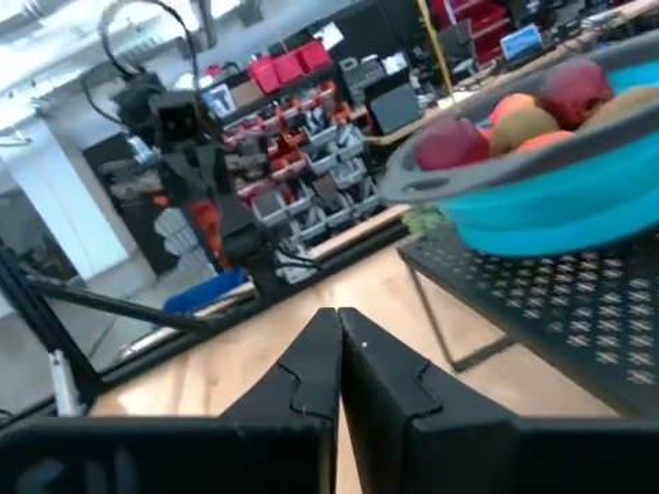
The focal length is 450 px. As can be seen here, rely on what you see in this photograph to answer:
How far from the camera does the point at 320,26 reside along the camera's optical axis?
412.9 cm

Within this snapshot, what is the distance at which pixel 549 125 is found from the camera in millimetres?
322

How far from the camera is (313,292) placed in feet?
2.435

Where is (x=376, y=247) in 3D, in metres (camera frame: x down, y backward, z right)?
(0.001, -0.784, 0.081)

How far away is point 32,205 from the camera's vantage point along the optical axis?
4.029m

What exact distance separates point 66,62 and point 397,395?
4782 mm

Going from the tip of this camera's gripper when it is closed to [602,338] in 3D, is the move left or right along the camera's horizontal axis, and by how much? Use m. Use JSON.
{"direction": "right", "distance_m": 0.122}

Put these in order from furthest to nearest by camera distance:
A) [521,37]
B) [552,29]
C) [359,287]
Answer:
[552,29]
[521,37]
[359,287]

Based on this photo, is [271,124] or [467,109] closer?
[467,109]

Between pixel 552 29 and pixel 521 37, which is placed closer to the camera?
pixel 521 37

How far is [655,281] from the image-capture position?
229mm

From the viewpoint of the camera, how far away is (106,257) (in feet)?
14.104

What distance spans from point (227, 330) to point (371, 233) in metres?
0.315

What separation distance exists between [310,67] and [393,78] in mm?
420

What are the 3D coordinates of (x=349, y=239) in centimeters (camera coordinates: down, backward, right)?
(-1.4, -86.1, 3.6)

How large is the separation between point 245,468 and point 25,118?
16.050 ft

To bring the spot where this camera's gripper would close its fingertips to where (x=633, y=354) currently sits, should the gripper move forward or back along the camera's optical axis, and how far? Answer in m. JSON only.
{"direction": "forward", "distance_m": 0.087}

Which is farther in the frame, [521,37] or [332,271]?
[521,37]

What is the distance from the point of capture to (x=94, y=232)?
422.3 centimetres

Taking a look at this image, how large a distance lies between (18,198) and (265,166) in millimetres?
4533

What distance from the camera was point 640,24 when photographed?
2534 mm

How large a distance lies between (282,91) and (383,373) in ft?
7.590

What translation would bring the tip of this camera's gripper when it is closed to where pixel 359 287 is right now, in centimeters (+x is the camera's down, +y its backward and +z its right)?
(4.3, -57.8, 4.3)

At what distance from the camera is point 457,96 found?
2.449m

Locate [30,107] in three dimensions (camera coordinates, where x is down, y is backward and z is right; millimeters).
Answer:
(-1289, -3854, -2756)

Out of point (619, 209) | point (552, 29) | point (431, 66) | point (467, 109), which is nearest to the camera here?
point (619, 209)

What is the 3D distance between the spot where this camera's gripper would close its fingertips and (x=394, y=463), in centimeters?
4.7
